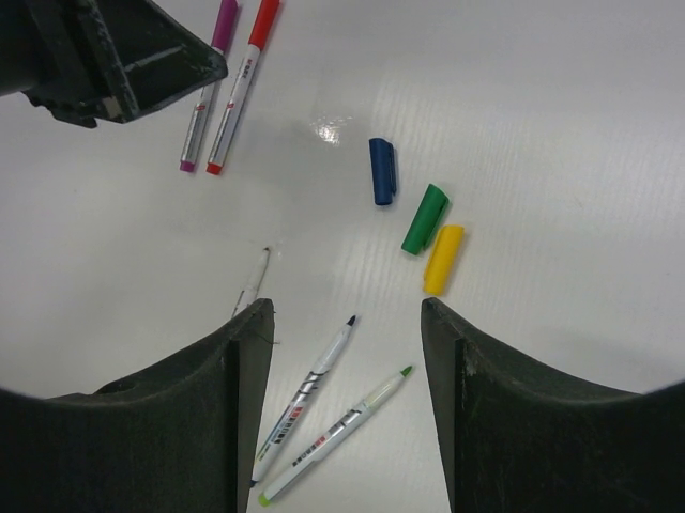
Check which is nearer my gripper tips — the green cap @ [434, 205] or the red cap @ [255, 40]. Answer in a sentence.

Relative to the fingertips, the closer of the green cap @ [434, 205] and the red cap @ [255, 40] is the green cap.

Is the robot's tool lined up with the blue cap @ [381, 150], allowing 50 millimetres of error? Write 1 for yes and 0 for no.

1

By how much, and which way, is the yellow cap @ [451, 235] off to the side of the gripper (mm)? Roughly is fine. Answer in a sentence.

For the fingers to line up with the yellow cap @ [451, 235], the hand should shift 58 millimetres to the right.

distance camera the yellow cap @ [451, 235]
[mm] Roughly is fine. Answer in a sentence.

The camera is separated from the yellow cap @ [451, 235] by 236 millimetres.

